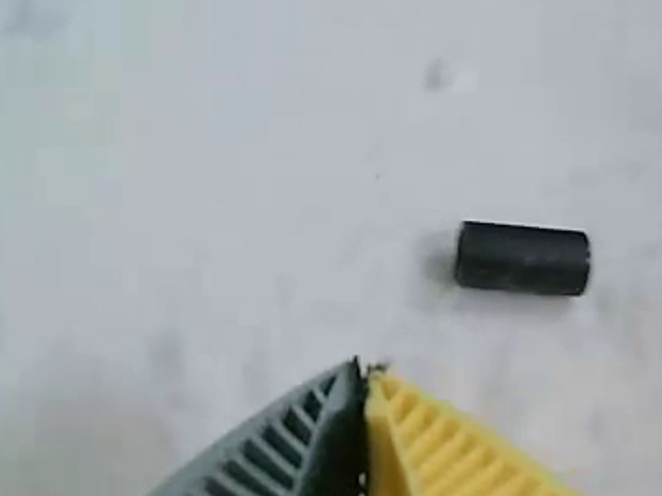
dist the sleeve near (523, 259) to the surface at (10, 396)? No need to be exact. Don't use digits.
One hundred thirty-five millimetres.
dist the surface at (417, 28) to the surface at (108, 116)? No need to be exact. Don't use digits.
One hundred thirteen millimetres.
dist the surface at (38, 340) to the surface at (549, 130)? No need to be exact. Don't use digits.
One hundred sixty-seven millimetres.
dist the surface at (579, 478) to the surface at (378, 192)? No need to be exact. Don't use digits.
One hundred three millimetres.
